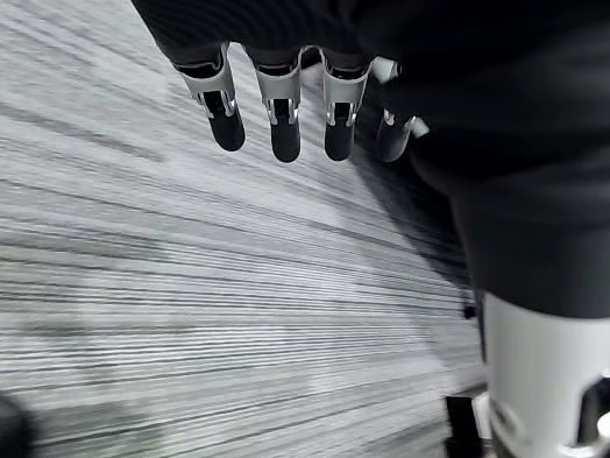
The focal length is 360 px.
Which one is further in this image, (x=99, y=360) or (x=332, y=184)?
(x=332, y=184)

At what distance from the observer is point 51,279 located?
0.353m

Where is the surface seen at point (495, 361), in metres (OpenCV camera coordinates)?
(0.042, 0.029, 0.080)

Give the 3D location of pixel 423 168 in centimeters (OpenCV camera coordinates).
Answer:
(2.3, -1.2, 7.2)

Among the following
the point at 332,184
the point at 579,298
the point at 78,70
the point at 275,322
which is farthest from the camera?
the point at 332,184

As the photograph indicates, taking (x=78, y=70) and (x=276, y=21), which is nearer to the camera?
(x=276, y=21)

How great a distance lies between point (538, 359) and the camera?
72 mm

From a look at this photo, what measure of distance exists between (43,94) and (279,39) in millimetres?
429

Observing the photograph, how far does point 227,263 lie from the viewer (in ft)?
1.660

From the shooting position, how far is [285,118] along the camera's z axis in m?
0.180

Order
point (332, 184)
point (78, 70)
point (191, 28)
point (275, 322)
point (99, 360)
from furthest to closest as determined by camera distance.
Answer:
1. point (332, 184)
2. point (275, 322)
3. point (78, 70)
4. point (99, 360)
5. point (191, 28)

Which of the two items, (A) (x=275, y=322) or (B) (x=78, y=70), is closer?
(B) (x=78, y=70)

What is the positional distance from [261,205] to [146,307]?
0.794 feet

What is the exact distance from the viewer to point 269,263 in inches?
22.17

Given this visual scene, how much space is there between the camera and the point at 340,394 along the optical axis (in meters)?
0.592

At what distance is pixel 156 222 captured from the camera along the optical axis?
44.7 cm

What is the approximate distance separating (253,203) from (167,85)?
0.205m

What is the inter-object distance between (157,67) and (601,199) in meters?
0.576

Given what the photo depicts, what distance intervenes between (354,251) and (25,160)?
21.56 inches

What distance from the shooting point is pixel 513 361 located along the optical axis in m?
0.076

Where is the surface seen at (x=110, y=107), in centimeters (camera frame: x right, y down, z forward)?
(-23.8, -14.8, 44.9)

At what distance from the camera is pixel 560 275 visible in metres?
0.061

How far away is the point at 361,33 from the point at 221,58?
0.079 metres
